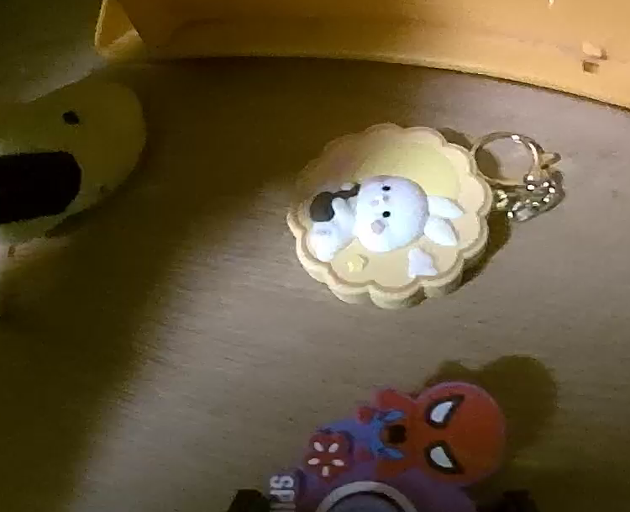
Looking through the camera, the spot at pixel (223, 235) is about 158 millimetres away.
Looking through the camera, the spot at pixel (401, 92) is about 166 millimetres away.
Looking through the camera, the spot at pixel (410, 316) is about 134 millimetres away.
